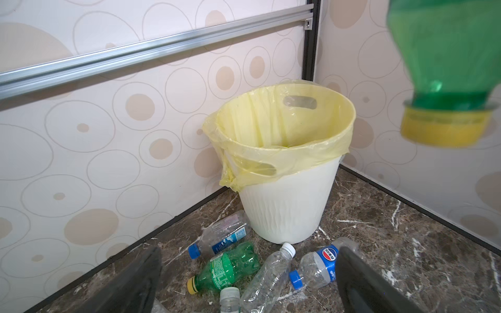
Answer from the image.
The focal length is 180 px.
Out of the bin near x=279, y=134 and the yellow cap near x=192, y=289, the one positioned closer to the gripper's fingertips is the yellow cap.
The vertical direction in the image that takes the gripper away from the green bottle near x=233, y=264 is up.
Decreasing the gripper's distance from the green bottle near x=233, y=264 requires a lateral move to the left.
Direction to move the gripper sideways, away from the blue-labelled bottle near x=232, y=228: right.
For the bin near x=279, y=134 versus the blue-labelled bottle near x=232, y=228 in the camera frame, the vertical direction is up.
